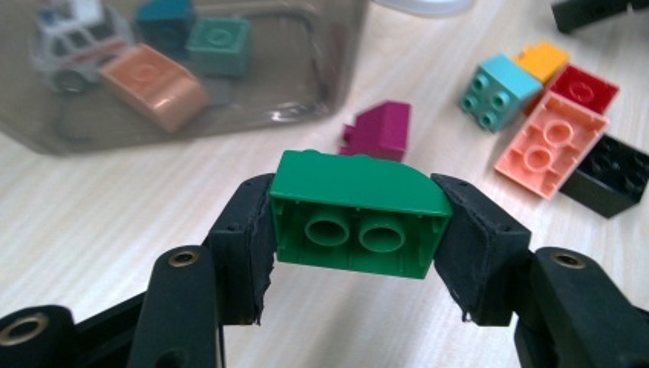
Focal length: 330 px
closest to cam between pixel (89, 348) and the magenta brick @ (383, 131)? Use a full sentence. Pixel (89, 348) and the magenta brick @ (383, 131) differ in depth, and the closer of them is pixel (89, 348).
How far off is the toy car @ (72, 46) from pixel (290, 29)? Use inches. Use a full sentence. distance from pixel (290, 29) to the toy car @ (72, 46) is roughly 5.6 inches
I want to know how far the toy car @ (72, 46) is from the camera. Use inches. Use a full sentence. The estimated depth of the toy car @ (72, 46) from the camera is 6.6 inches.
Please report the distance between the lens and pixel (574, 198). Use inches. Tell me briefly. Pixel (574, 198) sits 7.2 inches from the camera.
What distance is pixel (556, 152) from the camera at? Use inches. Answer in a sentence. The distance from the camera to pixel (556, 152) comes out to 6.8 inches.
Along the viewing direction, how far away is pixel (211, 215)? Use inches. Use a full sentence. From where the picture was taken, pixel (211, 215) is about 7.0 inches away.
